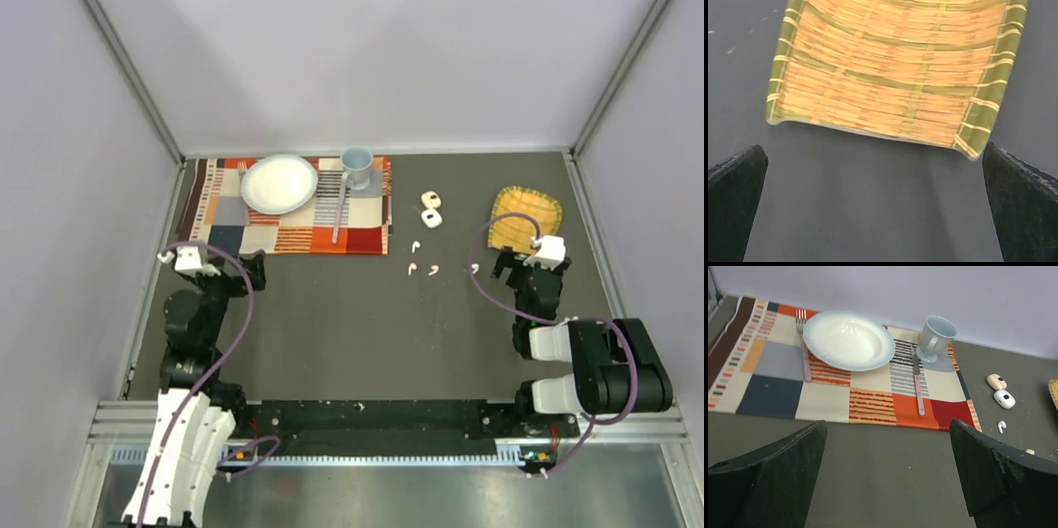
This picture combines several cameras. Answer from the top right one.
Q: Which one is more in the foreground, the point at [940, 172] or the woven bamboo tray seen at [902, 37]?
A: point at [940, 172]
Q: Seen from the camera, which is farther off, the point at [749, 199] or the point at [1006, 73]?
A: point at [1006, 73]
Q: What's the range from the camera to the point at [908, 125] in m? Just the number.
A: 0.215
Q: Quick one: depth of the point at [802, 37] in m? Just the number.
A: 0.246
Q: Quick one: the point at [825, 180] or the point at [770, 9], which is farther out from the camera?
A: point at [770, 9]
